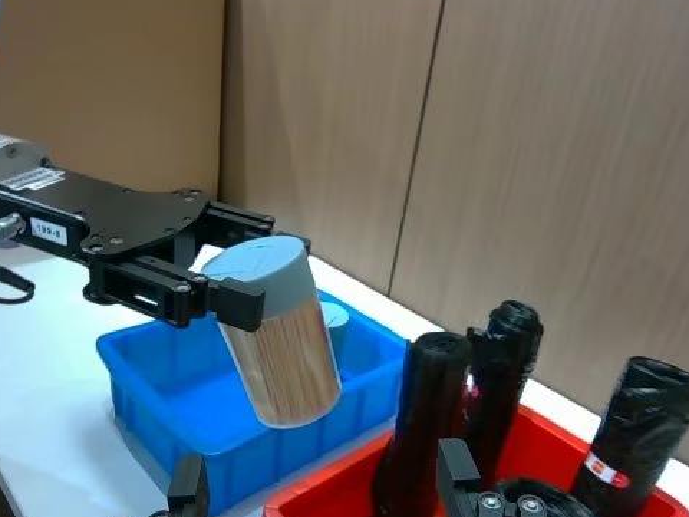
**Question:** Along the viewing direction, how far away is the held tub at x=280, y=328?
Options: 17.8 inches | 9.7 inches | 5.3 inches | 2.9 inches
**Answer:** 9.7 inches

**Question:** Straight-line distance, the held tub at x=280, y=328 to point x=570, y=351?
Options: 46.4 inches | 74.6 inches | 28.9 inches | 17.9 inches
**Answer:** 17.9 inches

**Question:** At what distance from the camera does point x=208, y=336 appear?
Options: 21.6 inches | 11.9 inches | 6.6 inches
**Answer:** 21.6 inches

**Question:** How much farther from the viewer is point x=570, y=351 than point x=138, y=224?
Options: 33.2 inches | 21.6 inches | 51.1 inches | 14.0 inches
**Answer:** 14.0 inches

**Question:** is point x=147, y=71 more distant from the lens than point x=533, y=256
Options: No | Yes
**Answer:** Yes

